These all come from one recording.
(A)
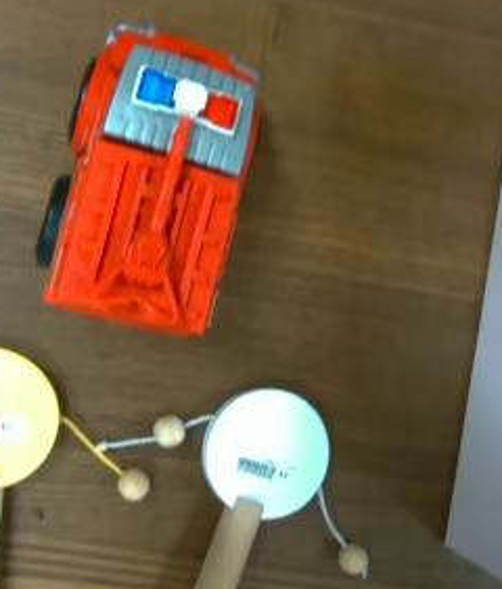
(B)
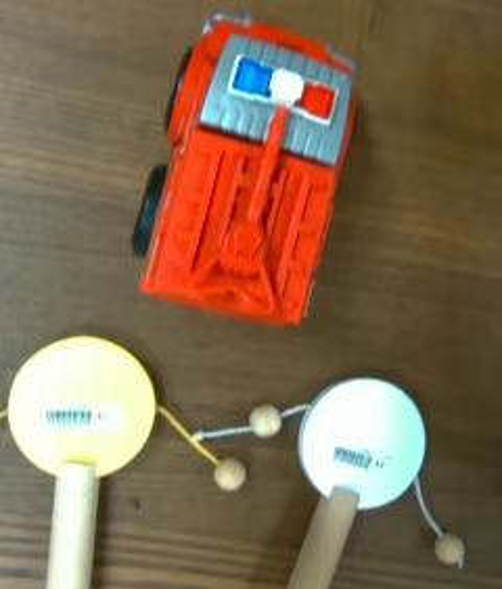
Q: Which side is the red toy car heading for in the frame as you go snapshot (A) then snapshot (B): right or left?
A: right
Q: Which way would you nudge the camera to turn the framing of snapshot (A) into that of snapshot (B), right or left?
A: left
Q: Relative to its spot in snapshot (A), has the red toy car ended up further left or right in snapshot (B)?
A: right
